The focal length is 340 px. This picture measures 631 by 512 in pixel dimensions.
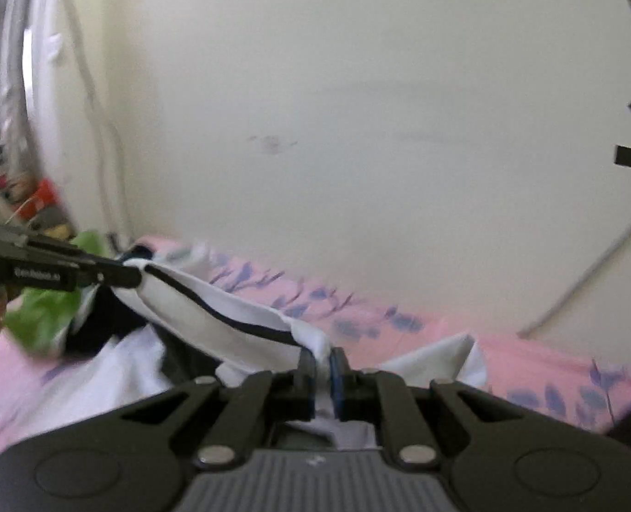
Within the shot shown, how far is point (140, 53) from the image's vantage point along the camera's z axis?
0.541m

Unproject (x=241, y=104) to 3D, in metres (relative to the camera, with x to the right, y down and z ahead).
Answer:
(-0.102, -0.211, 0.433)

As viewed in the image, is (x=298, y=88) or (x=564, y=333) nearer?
(x=564, y=333)

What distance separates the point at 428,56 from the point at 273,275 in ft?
1.167

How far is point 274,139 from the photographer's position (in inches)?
16.38

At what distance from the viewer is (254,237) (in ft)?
1.619

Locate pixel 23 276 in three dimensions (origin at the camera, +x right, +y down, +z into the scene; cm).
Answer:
(-16.6, 0.8, 14.2)

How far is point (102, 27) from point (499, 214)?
0.942 metres

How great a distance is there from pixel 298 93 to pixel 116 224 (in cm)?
64.3

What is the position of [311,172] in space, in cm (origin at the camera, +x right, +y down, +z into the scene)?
(-0.5, -10.0, 39.8)

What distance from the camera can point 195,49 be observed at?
0.455m

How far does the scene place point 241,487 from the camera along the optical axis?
0.045 m

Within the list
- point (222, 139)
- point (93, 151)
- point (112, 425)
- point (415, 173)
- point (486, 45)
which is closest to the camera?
point (112, 425)

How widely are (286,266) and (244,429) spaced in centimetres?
41.2

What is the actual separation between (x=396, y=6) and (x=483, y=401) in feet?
1.179

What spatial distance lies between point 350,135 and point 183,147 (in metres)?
0.322

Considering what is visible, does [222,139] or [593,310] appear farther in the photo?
[222,139]

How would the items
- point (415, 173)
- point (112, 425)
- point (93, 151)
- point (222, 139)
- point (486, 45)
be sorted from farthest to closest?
point (93, 151)
point (222, 139)
point (415, 173)
point (486, 45)
point (112, 425)

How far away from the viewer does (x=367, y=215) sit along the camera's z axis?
0.370 metres

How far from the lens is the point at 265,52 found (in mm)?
385

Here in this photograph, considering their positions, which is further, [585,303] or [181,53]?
[181,53]

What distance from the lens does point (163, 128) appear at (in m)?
0.555

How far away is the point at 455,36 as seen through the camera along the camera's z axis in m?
0.256
